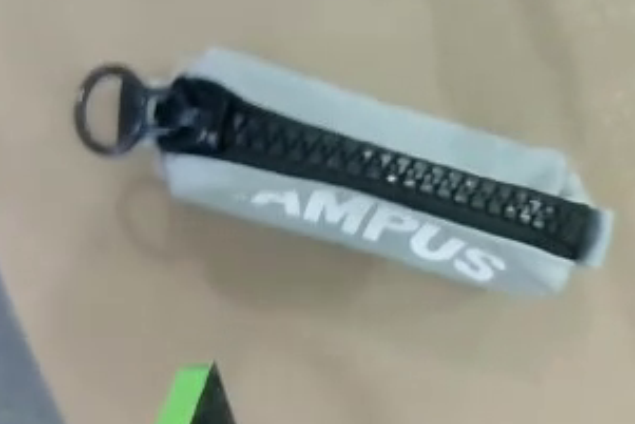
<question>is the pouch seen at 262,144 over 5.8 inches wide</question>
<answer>no</answer>
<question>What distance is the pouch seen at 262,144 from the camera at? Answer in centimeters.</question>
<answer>roughly 30.6 centimeters</answer>
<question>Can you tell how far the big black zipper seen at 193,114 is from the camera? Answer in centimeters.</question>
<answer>roughly 30.9 centimeters</answer>
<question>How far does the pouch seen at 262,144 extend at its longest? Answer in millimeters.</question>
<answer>roughly 278 millimeters</answer>
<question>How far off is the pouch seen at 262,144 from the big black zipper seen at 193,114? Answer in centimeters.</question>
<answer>roughly 3.2 centimeters</answer>
